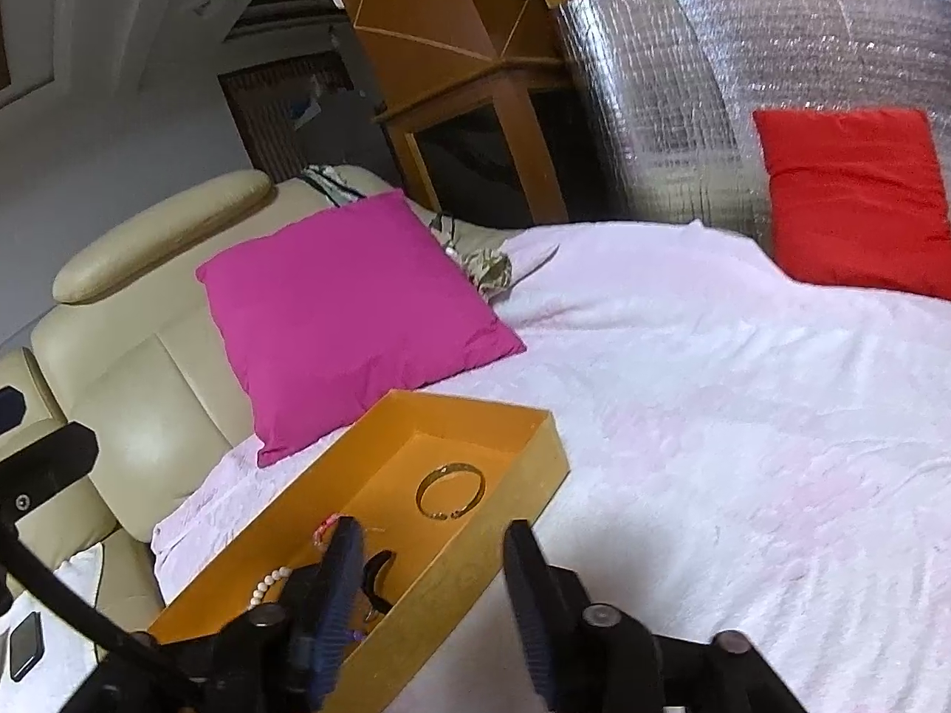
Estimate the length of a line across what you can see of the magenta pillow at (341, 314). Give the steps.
Physical size ≈ 35.9 cm
Edge pixels: (230, 364), (455, 264)
Size in pixels = √((455 - 230)² + (364 - 264)²) = 246 px
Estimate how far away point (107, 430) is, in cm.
59.7
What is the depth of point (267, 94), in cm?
370.1
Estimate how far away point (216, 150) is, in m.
3.549
